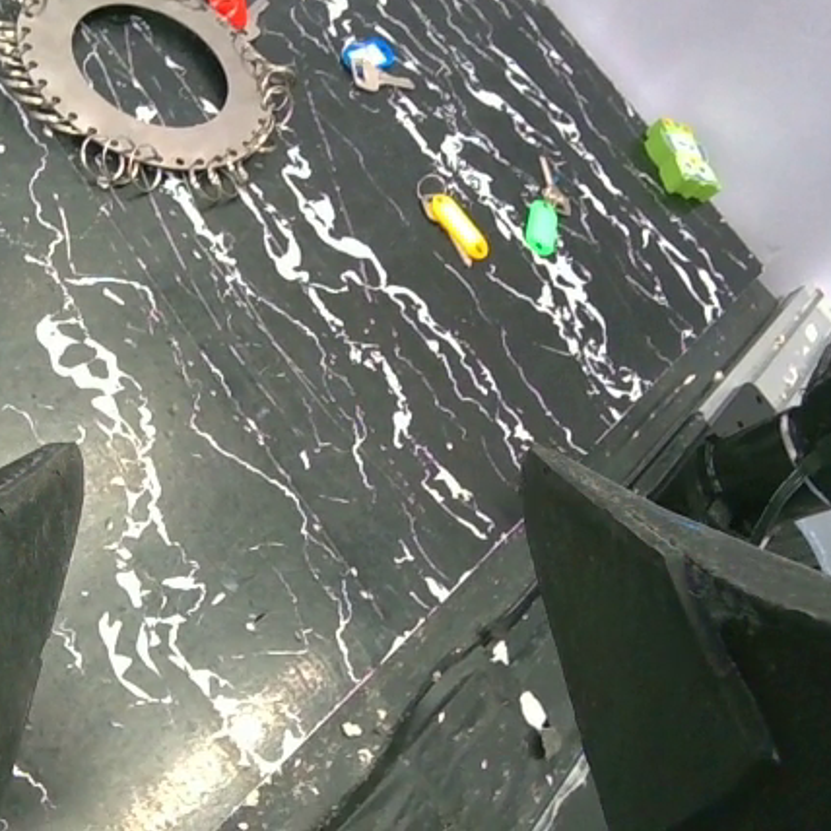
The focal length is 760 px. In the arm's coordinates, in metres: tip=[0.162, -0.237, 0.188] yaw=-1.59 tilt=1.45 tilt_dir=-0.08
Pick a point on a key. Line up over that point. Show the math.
Key: at (369, 76)
Spot straight below the gripper: (86, 641)
Error right in the picture ≈ 0.123 m
Error up in the picture ≈ 0.371 m
Picture right, in the arm's axes = (cos(yaw), sin(yaw)) = (cos(-1.59), sin(-1.59)) = (-0.019, -1.000)
Picture up, in the arm's axes = (-sin(yaw), cos(yaw)) = (1.000, -0.019)
Move = error right · picture right + error up · picture up = 0.123 · (-0.019, -1.000) + 0.371 · (1.000, -0.019) = (0.369, -0.130) m
Target = tip + move = (0.162, -0.237) + (0.369, -0.130) = (0.531, -0.367) m
Length of the move = √(0.369² + (-0.130)²) = 0.391 m
Lined up already (within 0.02 m)? 0.391 ≥ 0.02, so no
